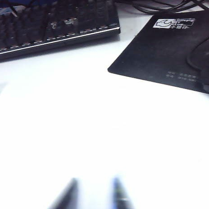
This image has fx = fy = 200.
Q1. Is the separation between the keyboard near x=39, y=28 and the tool tip below 33 in?
Options: Yes | No
A1. Yes

